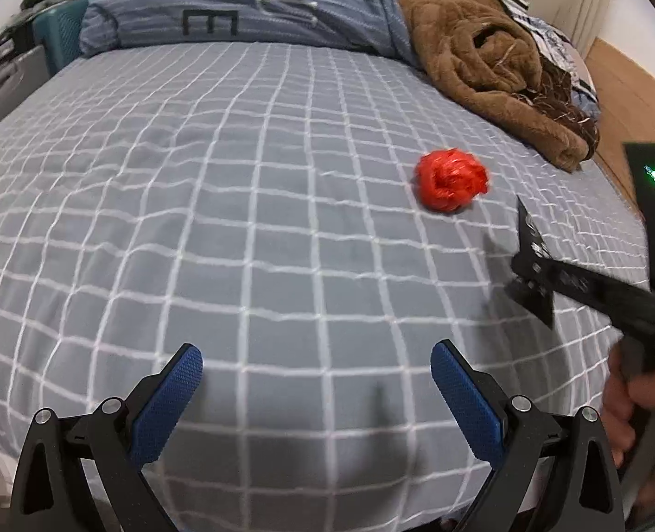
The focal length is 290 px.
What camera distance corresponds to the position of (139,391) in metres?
0.069

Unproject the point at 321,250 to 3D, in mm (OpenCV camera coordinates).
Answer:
(-4, -11, 213)

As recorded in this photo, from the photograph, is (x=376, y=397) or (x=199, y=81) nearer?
(x=376, y=397)

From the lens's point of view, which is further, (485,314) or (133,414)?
(485,314)

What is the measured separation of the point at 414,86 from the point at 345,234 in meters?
0.525

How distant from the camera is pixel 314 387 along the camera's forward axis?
152 millimetres

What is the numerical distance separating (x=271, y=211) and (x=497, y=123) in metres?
0.598

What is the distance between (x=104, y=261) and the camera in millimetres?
159

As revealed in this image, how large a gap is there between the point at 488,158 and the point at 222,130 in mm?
383

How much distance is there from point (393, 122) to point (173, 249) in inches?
13.40

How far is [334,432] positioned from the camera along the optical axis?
5.51 inches

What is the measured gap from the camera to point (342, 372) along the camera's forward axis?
0.524 ft

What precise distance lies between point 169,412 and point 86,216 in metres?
0.205

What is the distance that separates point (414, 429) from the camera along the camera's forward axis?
5.77 inches

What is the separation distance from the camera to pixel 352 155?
289 mm

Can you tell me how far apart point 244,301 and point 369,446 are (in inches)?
4.58

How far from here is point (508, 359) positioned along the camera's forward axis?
18.2 cm

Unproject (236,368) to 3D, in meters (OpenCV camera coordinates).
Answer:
(-0.050, 0.057, 0.146)

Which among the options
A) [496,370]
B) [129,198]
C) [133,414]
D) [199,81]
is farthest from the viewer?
[199,81]

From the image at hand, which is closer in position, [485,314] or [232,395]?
[232,395]

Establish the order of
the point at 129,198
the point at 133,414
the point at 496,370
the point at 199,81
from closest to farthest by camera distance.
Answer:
the point at 133,414, the point at 496,370, the point at 129,198, the point at 199,81

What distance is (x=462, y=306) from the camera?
204 mm

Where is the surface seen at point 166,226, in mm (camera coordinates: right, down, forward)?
(-119, -29, 186)
